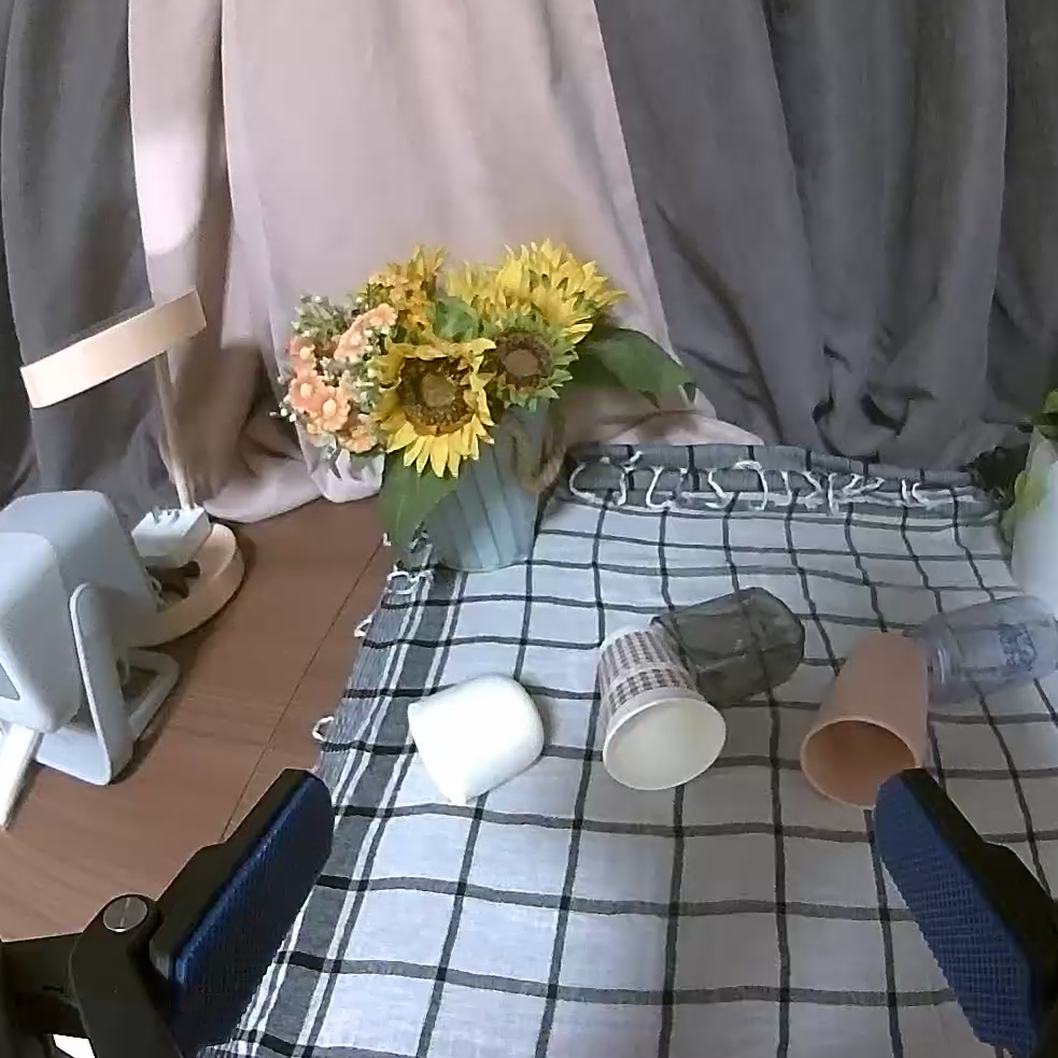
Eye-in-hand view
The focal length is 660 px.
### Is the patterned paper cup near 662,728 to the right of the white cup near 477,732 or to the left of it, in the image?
Right.

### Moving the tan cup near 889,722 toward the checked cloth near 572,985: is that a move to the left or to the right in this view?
Left.

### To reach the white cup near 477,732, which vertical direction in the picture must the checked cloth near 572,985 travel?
Up.

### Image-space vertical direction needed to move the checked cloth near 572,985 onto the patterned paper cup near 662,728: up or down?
Up.

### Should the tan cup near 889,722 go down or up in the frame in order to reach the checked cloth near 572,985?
Down.

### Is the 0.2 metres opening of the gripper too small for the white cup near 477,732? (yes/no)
No.

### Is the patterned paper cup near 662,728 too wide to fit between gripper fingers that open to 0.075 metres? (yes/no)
No.

